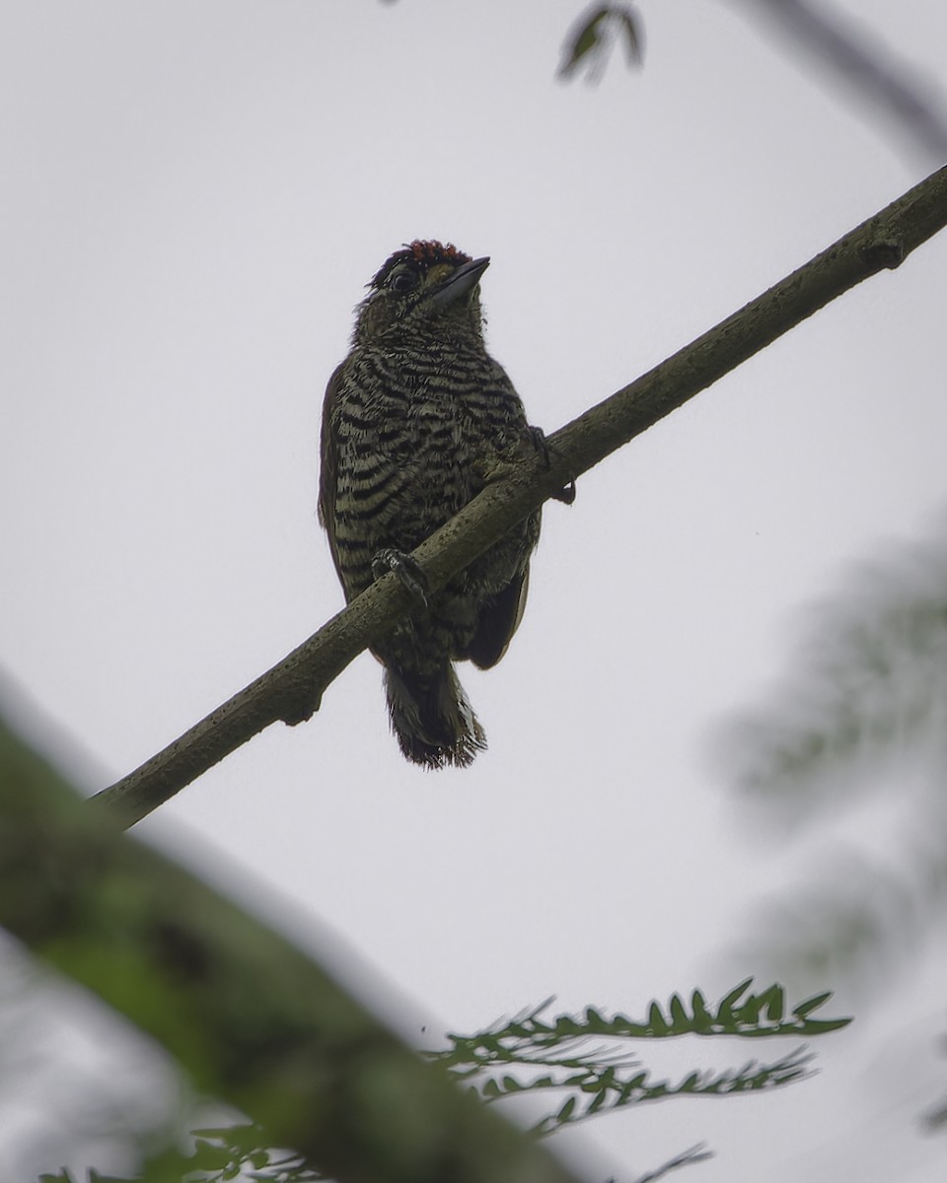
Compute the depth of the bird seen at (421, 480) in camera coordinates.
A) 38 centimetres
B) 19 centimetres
A) 38 centimetres
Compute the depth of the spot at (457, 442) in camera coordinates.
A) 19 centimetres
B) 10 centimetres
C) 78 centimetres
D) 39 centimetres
D) 39 centimetres
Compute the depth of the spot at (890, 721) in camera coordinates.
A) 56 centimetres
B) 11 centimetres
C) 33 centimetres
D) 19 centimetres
D) 19 centimetres
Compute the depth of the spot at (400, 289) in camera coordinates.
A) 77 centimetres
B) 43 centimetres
B) 43 centimetres
